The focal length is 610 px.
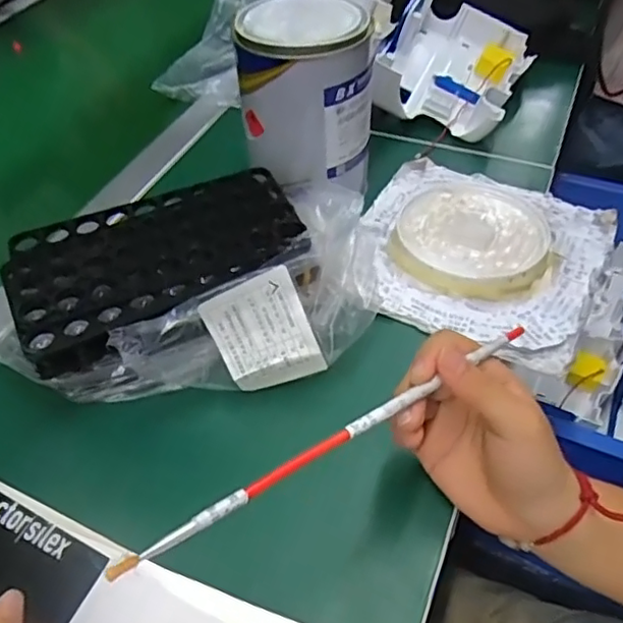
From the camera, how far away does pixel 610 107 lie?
92.6cm

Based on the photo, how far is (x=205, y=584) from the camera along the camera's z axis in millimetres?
323

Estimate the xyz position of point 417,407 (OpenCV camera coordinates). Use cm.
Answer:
(5.3, 4.8, 30.8)

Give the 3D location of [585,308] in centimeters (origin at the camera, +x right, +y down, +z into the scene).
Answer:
(20.0, -0.2, 45.4)

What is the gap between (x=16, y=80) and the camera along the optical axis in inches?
41.14

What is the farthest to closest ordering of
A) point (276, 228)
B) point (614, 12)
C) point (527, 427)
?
point (614, 12)
point (276, 228)
point (527, 427)

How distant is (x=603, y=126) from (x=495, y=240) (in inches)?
22.81

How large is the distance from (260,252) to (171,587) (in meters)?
0.211

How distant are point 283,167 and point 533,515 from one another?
0.322 meters

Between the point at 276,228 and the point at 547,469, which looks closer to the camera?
the point at 547,469

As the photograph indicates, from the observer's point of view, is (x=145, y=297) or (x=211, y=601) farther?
(x=145, y=297)

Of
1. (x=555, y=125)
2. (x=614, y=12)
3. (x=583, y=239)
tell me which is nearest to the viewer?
(x=583, y=239)

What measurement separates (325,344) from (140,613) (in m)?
0.192

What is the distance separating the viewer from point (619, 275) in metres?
0.863

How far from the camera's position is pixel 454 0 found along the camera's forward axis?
758 millimetres

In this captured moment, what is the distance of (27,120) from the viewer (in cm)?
112.1

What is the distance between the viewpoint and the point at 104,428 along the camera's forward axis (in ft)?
1.325

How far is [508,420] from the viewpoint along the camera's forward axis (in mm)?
310

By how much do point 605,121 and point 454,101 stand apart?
42.4 cm

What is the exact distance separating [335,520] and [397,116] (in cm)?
41.4

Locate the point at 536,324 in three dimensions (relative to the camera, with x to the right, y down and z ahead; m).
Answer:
(0.162, 0.009, 0.446)

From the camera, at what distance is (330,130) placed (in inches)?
18.80

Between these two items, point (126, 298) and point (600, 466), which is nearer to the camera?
point (126, 298)
